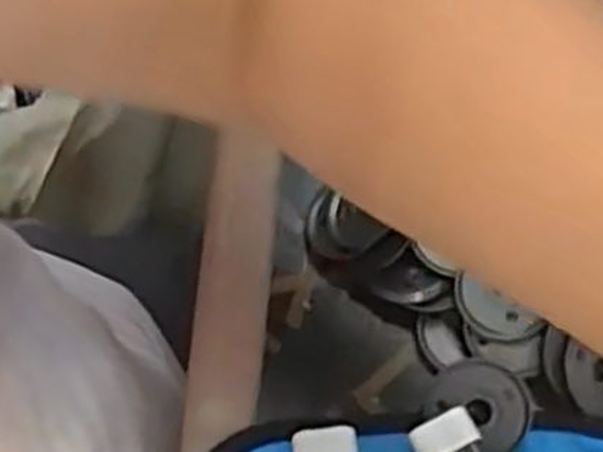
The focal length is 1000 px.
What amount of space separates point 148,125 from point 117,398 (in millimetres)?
293

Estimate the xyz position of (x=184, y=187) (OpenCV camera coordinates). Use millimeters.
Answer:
(-96, -31, 832)

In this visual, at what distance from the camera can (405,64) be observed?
0.232 meters

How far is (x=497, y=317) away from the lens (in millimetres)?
410

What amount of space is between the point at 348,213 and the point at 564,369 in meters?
0.110

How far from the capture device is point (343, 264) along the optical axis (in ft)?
1.374

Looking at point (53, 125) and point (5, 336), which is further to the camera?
point (53, 125)

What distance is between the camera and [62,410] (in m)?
0.392

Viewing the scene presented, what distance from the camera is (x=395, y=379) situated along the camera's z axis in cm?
41.9

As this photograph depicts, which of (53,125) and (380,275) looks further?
(53,125)

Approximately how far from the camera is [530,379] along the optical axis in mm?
403

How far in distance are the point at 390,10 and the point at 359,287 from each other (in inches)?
8.09

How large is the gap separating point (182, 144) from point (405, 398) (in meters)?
0.413

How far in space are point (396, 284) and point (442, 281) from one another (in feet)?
0.063

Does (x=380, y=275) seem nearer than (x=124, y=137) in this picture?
Yes

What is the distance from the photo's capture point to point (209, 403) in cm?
40.9

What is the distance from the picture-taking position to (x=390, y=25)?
0.230 m

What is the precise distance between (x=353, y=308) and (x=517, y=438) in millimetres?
176

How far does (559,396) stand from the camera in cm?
40.0

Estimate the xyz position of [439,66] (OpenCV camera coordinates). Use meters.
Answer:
(0.031, -0.036, 0.229)

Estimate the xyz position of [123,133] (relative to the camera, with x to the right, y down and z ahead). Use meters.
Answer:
(-0.121, -0.063, 0.689)
